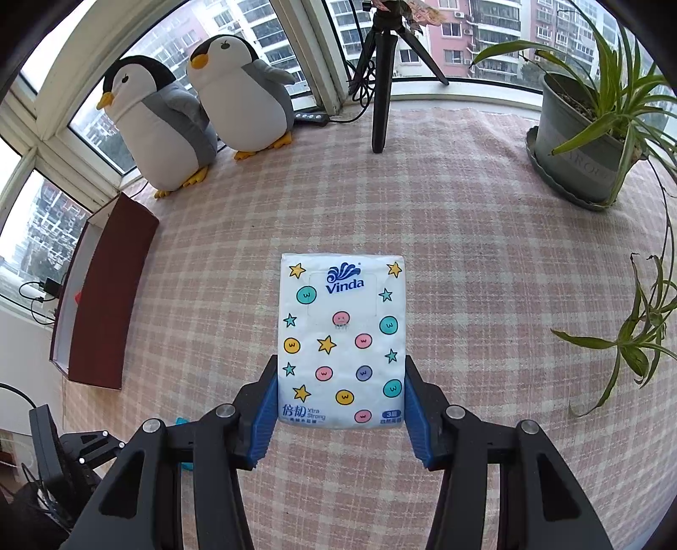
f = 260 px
1. Of the spot at 379,433 and the spot at 444,435, which one is farther from the camera?
the spot at 379,433
2. At what distance from the camera does the spot at 289,191 appear?
310 mm
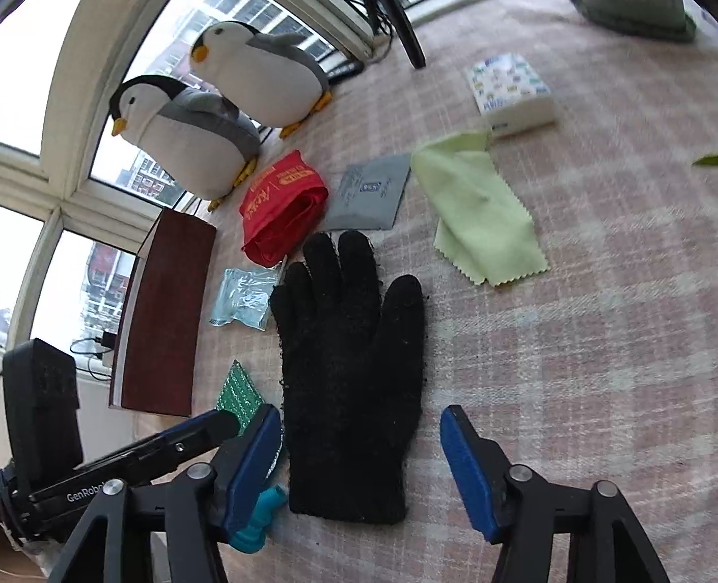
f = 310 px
3. Of the spot at 528,362 and the spot at 214,468, which one is farther from the camera?
the spot at 528,362
4. At what distance from the camera does the spot at 323,112 appear?
380 mm
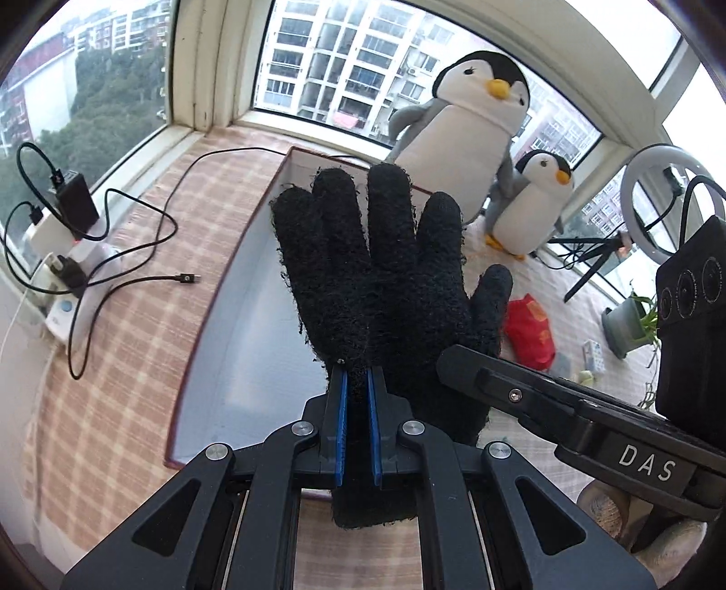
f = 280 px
5. Of the spot at 295,448 and the spot at 394,271, which one is farther from the camera?
the spot at 394,271
6. At what distance from the camera does the spot at 178,439 appear?
124 mm
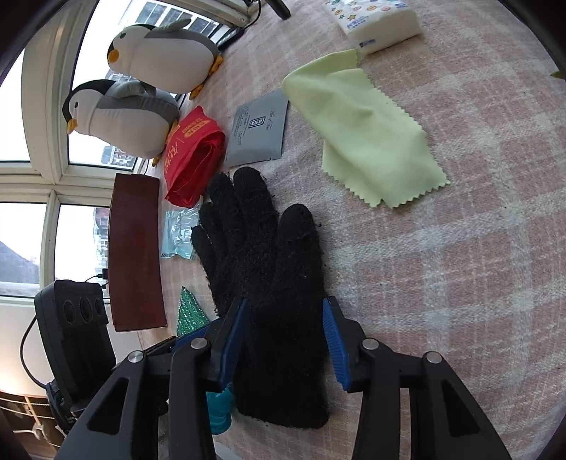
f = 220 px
7. Of the spot at 396,350 and the spot at 136,243, which one is farther from the camera?
the spot at 136,243
8. At what distance from the camera does the spot at 304,172 appear?
140 mm
